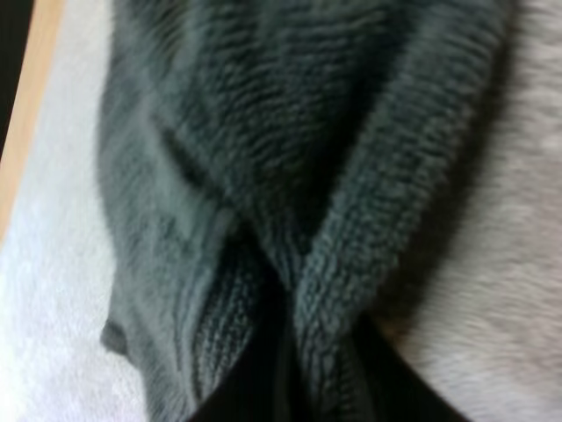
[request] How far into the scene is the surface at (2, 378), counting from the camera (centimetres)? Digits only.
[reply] 43.7
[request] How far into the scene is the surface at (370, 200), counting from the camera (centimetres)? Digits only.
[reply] 12.1
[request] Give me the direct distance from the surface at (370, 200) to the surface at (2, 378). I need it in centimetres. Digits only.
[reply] 42.5
